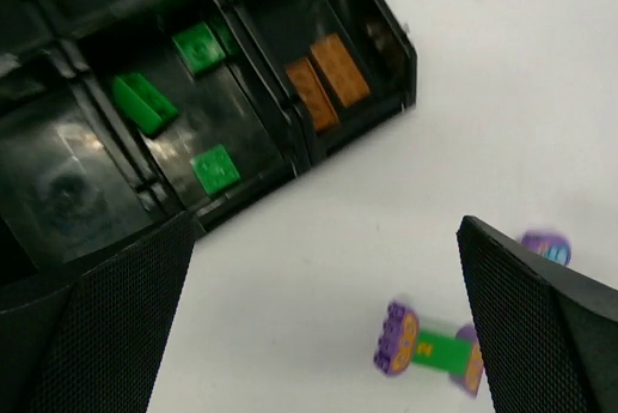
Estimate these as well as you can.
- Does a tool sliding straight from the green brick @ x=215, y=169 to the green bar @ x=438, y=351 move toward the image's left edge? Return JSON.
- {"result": "no"}
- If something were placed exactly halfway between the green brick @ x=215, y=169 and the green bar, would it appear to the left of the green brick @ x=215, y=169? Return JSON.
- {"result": "no"}
